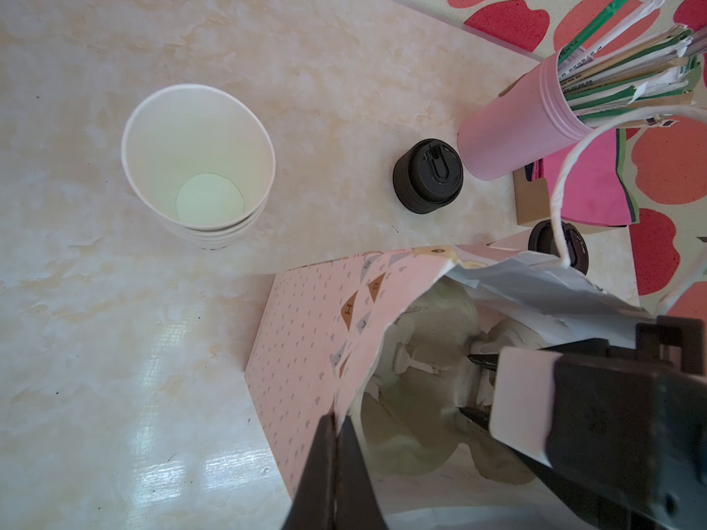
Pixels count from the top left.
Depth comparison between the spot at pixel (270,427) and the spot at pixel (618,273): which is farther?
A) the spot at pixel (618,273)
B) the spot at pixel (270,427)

A)

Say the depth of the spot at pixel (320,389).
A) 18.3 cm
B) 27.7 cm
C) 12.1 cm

C)

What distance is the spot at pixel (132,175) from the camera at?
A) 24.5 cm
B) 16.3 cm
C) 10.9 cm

B)

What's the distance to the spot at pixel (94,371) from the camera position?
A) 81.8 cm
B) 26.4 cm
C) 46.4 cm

B)

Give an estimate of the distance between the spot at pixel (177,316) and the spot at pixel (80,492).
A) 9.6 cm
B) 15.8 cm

B)

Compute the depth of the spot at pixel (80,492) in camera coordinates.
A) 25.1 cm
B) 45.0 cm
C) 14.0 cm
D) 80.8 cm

A)

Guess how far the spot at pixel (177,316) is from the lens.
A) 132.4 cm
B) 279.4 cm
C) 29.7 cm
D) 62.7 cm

C)

